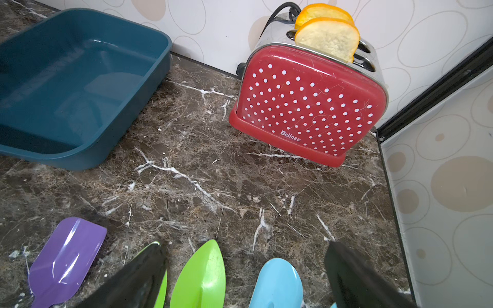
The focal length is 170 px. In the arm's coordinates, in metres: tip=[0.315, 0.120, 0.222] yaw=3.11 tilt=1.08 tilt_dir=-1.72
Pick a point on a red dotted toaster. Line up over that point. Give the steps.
Red dotted toaster: at (310, 104)
Spot straight below the gripper: (219, 269)
Gap right in the image: about 0.125 m
Gap up in the image: about 0.220 m
Image right, in the arm's axes = (cos(yaw), sin(yaw)) = (cos(3.11), sin(3.11)) = (-1.000, 0.032)
Image up, in the arm's axes = (-sin(yaw), cos(yaw)) = (-0.032, -1.000)
Move = gap right * image right + gap up * image up = 0.125 * (-1.000, 0.032) + 0.220 * (-0.032, -1.000) = (-0.132, -0.216) m
Target = tip + move = (0.315, 0.120) + (-0.132, -0.216) = (0.183, -0.096) m
Length of the move = sqrt((-0.132)^2 + (-0.216)^2) = 0.253 m
Lined up already (within 0.02 m)? 0.253 >= 0.02, so no
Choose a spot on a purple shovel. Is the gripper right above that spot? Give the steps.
Purple shovel: at (60, 266)
Spot straight below the gripper: (219, 269)
Gap right in the image: about -0.209 m
Gap up in the image: about -0.001 m
Image right, in the arm's axes = (cos(yaw), sin(yaw)) = (cos(3.11), sin(3.11)) = (-1.000, 0.032)
Image up, in the arm's axes = (-sin(yaw), cos(yaw)) = (-0.032, -1.000)
Move = gap right * image right + gap up * image up = -0.209 * (-1.000, 0.032) + (-0.001) * (-0.032, -1.000) = (0.209, -0.006) m
Target = tip + move = (0.315, 0.120) + (0.209, -0.006) = (0.524, 0.114) m
Length of the move = sqrt(0.209^2 + (-0.006)^2) = 0.209 m
Lined up (within 0.02 m)? 0.209 >= 0.02, so no
